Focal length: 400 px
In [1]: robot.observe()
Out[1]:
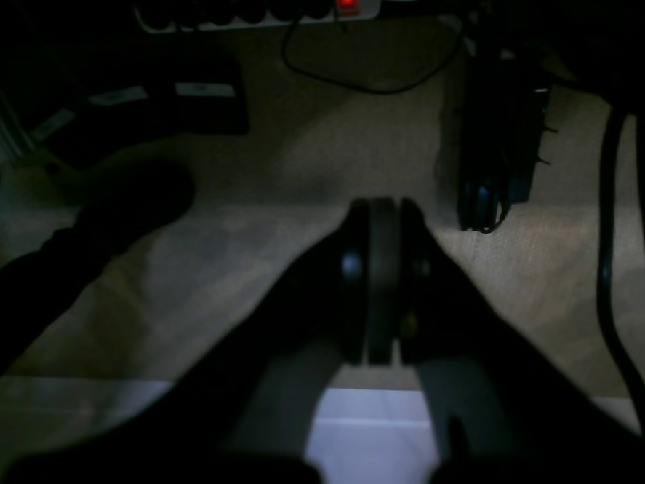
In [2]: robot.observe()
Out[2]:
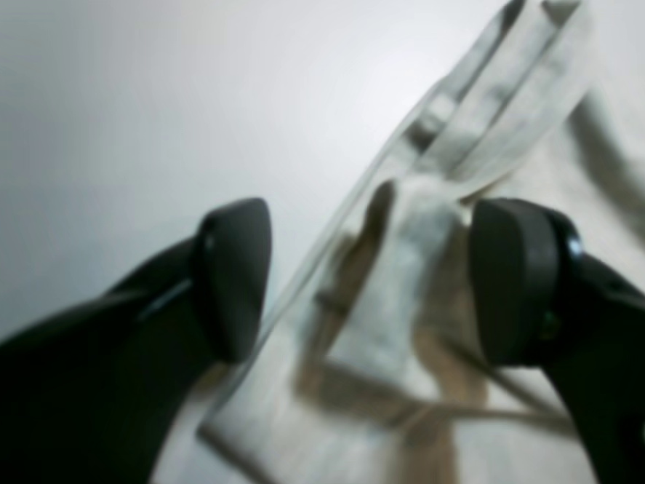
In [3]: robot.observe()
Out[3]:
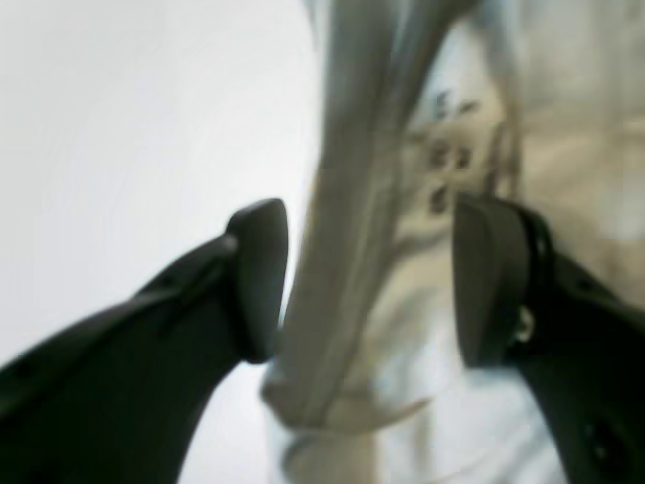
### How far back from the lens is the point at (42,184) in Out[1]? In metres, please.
0.661

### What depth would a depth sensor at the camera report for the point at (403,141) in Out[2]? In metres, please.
0.143

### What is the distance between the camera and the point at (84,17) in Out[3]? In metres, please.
0.199

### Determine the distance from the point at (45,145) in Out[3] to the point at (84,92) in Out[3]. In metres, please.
0.053

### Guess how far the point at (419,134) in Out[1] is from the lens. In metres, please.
0.542

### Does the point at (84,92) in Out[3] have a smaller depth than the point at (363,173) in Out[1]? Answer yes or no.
Yes

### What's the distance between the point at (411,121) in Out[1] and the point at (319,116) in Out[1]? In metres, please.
0.127

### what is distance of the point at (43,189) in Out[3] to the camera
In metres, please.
0.256

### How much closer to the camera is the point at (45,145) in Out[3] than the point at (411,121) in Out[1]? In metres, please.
0.290

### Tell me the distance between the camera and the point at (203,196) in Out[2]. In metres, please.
0.144

